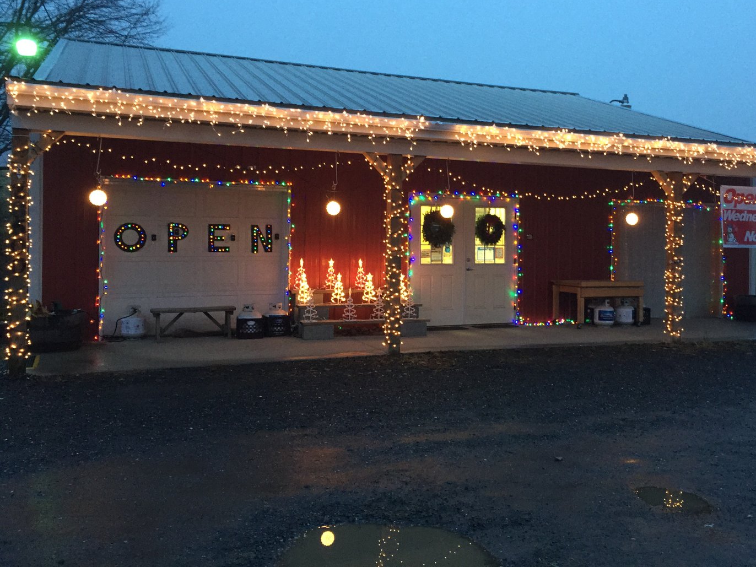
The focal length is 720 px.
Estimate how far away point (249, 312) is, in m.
10.492
